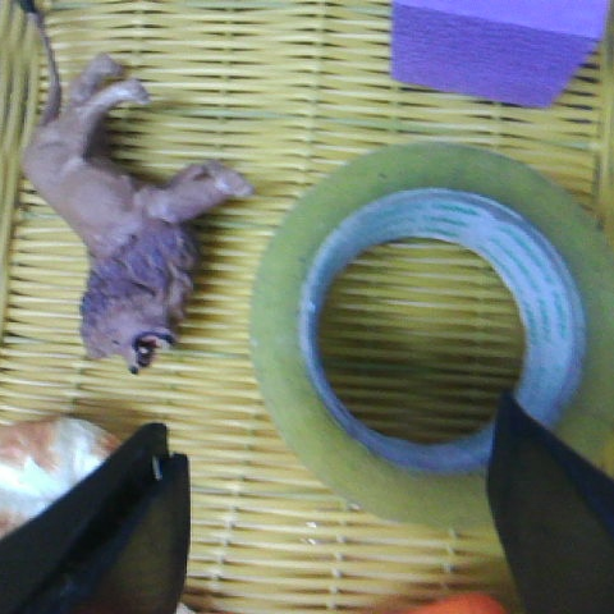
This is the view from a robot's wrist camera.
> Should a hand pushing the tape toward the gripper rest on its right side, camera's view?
yes
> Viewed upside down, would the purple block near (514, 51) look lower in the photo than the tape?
yes
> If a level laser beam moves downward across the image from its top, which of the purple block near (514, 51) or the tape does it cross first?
the purple block
